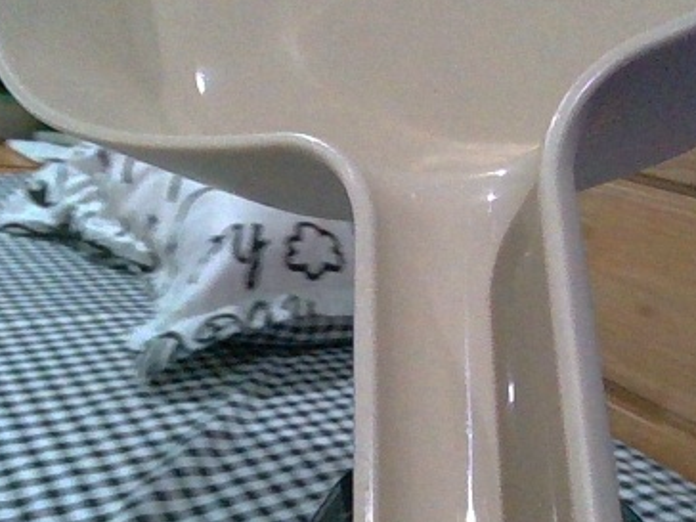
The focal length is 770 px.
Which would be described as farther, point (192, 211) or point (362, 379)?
point (192, 211)

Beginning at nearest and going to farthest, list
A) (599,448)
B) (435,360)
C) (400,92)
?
1. (599,448)
2. (435,360)
3. (400,92)

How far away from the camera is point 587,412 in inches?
2.97

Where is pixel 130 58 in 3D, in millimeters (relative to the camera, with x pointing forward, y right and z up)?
(222, -60, 56)

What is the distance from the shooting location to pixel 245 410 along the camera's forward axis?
2.245ft

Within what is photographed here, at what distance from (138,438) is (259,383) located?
16.9 cm

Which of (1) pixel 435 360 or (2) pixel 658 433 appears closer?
(1) pixel 435 360

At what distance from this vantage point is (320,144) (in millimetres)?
104

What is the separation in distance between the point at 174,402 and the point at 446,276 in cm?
60.3

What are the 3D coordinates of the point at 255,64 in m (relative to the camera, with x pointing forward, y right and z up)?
(0.215, -0.025, 0.053)

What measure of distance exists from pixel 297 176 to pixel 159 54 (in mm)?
125

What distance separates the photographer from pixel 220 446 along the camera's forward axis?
60.0 centimetres

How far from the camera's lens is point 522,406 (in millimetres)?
88

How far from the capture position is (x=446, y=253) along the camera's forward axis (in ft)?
0.361

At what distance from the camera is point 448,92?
0.605 feet

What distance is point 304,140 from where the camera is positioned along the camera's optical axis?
10.6cm

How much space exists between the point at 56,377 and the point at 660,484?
21.84 inches

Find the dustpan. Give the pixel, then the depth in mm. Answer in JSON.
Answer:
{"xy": [421, 60], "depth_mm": 191}
